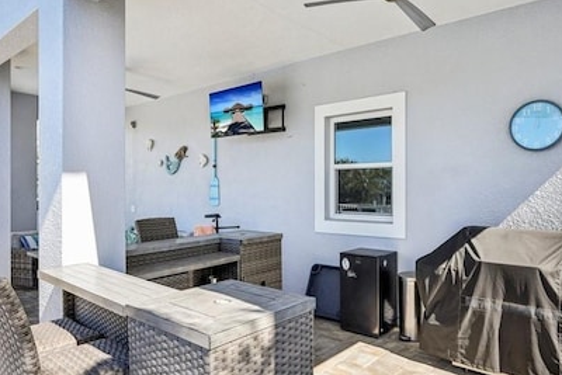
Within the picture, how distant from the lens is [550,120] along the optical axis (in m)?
3.14

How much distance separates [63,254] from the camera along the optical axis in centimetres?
266

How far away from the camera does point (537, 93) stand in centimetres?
322

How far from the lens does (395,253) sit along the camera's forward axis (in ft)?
13.4

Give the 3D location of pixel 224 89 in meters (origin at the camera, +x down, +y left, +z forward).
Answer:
(-1.41, 0.79, 5.77)

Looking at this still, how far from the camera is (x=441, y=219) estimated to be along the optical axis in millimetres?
3793

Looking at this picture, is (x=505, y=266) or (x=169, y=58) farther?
(x=169, y=58)

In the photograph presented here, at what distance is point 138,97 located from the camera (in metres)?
7.01

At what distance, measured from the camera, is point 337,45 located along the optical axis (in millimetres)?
4398

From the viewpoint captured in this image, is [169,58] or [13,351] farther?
[169,58]

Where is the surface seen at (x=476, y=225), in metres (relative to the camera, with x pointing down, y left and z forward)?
(0.35, -1.81, 3.55)

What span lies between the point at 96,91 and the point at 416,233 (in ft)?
10.1

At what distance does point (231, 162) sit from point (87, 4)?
10.6 ft

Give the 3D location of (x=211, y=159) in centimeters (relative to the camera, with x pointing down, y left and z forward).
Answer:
(-42, 101, 606)

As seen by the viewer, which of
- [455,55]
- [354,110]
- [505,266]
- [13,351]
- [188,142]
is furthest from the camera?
[188,142]

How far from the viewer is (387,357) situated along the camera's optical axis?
3412mm

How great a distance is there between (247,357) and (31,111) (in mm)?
7296

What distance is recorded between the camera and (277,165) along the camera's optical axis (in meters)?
5.22

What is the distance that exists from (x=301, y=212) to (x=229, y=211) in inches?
51.4

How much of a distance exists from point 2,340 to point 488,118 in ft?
12.2

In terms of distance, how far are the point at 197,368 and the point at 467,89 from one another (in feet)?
11.0

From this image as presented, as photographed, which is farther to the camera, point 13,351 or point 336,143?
point 336,143

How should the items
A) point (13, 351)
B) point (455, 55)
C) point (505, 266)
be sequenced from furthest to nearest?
point (455, 55)
point (505, 266)
point (13, 351)
